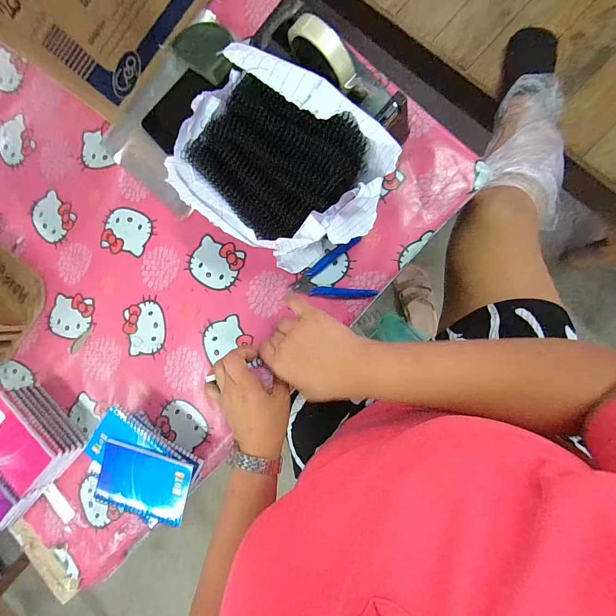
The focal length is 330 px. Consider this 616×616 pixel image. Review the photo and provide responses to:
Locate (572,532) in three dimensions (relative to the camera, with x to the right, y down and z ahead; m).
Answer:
(0.128, 0.109, 0.162)

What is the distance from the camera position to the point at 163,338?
518 mm

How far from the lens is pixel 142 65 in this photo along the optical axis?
0.485 metres

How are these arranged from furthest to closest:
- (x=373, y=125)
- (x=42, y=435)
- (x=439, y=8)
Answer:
1. (x=439, y=8)
2. (x=42, y=435)
3. (x=373, y=125)

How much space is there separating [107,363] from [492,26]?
3.367ft

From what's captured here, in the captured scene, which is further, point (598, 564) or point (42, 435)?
point (42, 435)

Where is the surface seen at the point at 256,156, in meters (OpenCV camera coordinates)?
(-0.063, -0.184, 0.407)

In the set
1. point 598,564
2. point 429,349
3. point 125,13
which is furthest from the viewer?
point 125,13

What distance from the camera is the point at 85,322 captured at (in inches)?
21.02

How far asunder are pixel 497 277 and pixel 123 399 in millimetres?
579

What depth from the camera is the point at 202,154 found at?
1.359ft

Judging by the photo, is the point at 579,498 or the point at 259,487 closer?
the point at 579,498

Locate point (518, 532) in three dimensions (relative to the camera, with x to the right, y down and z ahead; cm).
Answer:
(10.6, 11.3, 16.8)

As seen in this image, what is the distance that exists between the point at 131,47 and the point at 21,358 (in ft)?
1.666

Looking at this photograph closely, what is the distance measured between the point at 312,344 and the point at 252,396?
0.305 ft

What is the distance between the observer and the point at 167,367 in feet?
1.688

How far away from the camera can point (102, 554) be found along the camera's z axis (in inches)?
20.44

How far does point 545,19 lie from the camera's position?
720 millimetres

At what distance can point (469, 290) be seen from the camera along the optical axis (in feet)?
1.551

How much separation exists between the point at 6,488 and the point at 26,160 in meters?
0.518

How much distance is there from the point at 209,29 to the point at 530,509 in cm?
64.3

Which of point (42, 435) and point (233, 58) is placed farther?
point (42, 435)

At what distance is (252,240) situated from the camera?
1.318 feet
